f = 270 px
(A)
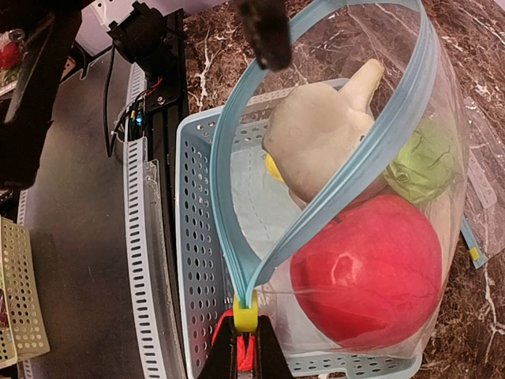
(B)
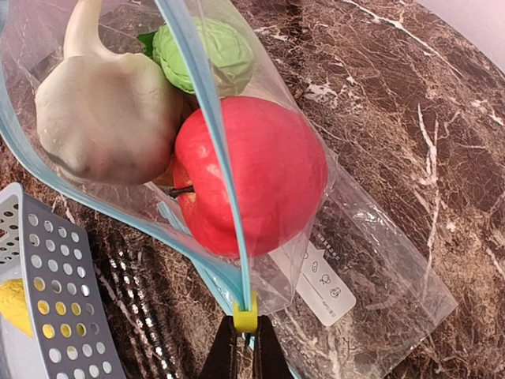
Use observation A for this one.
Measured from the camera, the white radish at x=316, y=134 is 14 cm away.
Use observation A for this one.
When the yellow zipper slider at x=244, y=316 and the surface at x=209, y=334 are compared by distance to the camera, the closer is the yellow zipper slider at x=244, y=316.
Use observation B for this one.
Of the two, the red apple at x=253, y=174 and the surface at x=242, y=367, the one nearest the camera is the red apple at x=253, y=174.
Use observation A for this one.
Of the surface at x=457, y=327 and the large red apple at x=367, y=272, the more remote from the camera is the surface at x=457, y=327.
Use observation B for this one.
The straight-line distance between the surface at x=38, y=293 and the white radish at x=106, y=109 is 12 cm.
